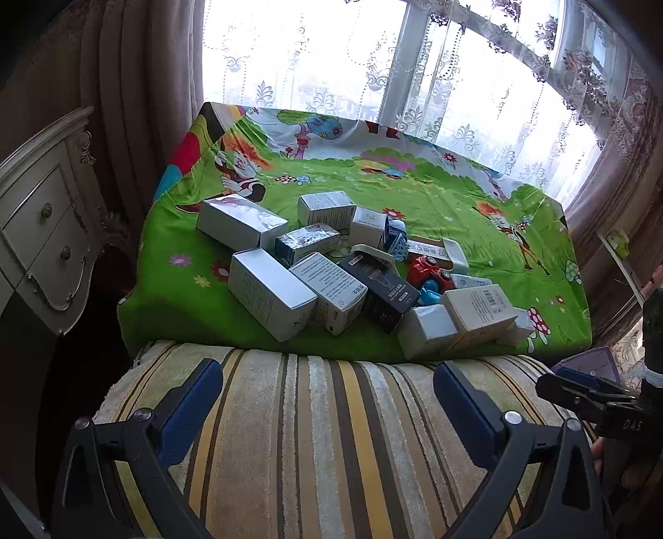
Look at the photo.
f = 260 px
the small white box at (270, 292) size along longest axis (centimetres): 9.1
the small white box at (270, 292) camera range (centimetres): 20.6
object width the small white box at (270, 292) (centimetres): 5.2
